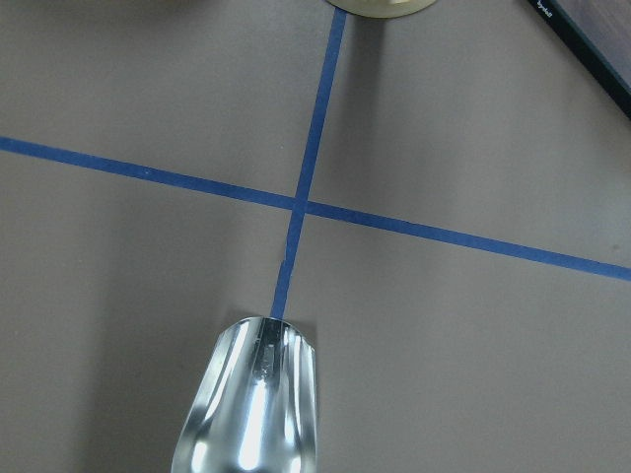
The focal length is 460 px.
Report the depth value at the surface at <276, 203>. [centimetres] Number only. 35.2
Give the depth of the surface at <2, 263> relative to the camera. [centimetres] Number only. 33.7
Give the depth of the surface at <20, 337> relative to the camera. [centimetres] Number only. 33.7
In this picture, how far from the camera is the surface at <93, 386>? [centimetres] Number only. 34.0
If I'm looking through this camera, how far away is the surface at <136, 179>? [centimetres] Number only. 34.5
Distance between the surface at <20, 337> and the surface at <276, 203> please
[centimetres] Number only. 21.4
what depth is the surface at <121, 186> at
[centimetres] Number only. 34.4
Could you estimate how far the surface at <128, 272> is from the camera? [centimetres] Number only. 34.3
